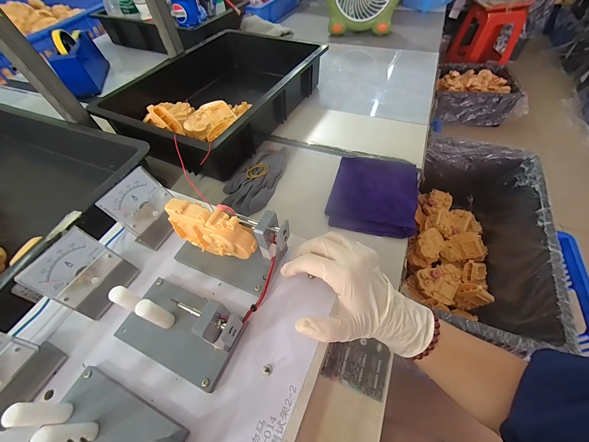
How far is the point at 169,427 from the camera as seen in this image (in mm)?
215

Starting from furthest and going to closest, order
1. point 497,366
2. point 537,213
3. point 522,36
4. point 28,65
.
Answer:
point 522,36 → point 537,213 → point 28,65 → point 497,366

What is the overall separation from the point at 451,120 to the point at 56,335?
2021 millimetres

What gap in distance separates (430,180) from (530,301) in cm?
42.3

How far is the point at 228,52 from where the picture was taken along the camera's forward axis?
0.728 m

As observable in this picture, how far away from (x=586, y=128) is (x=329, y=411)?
2.303 meters

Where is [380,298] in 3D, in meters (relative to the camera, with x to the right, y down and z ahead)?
(0.087, 0.079, 0.261)

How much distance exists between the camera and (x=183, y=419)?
0.734 feet

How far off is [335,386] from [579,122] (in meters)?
2.297

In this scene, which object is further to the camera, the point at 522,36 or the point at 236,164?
the point at 522,36

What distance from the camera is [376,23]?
0.842 meters

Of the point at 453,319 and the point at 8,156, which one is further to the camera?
the point at 8,156

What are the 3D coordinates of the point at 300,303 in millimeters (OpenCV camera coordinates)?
(7, 88, 275)

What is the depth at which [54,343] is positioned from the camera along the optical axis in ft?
0.876

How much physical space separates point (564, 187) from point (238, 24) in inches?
77.09

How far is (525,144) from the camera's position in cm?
163.4

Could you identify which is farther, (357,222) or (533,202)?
(533,202)

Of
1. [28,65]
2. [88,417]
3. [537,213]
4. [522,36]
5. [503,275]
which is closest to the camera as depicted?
[88,417]

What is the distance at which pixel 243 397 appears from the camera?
0.761 feet

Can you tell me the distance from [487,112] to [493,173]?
123.3 centimetres

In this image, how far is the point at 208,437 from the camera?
0.715 ft

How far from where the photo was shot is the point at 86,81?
2.213 feet

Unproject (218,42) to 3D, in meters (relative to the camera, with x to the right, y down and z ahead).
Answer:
(-0.209, -0.490, 0.708)
